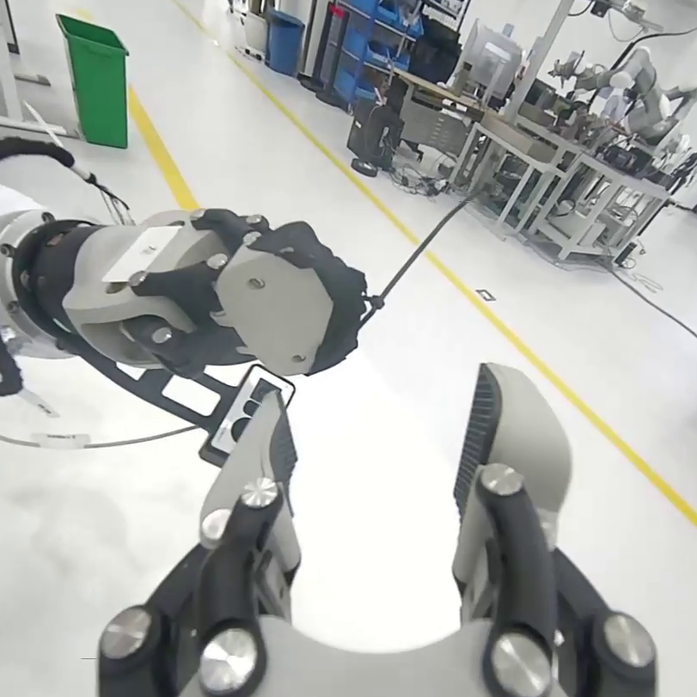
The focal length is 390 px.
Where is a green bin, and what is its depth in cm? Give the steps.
Position in the image: (97, 80)
Opposite edges: (73, 85), (126, 74)
Span in the image = √((126 - 73)² + (85 - 74)²) = 54 px
Actual span ≈ 26.4 cm
Distance from the camera = focal length × actual span / span in the image = 390 × 26.4 / 54 = 190.7 cm
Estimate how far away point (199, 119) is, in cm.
288.6
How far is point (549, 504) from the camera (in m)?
0.085
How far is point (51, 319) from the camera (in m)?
0.189
